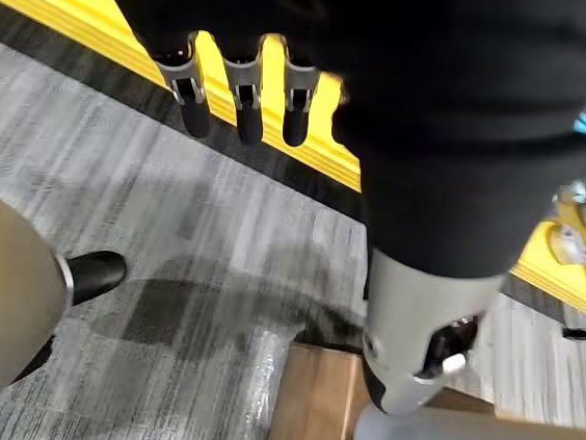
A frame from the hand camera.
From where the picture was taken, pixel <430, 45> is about 6.5 centimetres away.
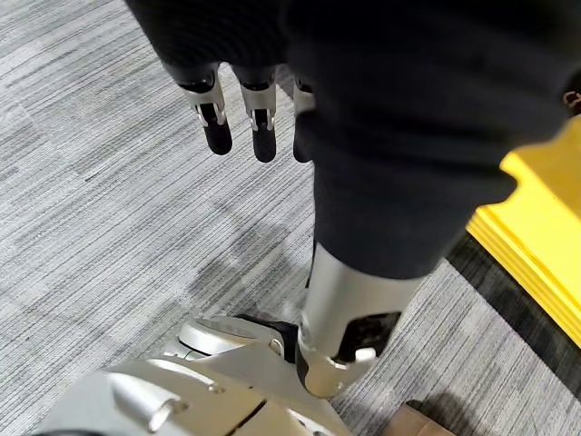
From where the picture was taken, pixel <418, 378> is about 51.8 centimetres away.
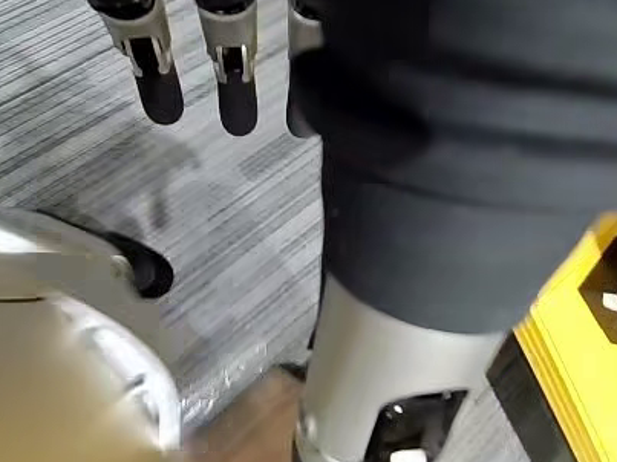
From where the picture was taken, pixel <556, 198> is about 6.4 centimetres away.
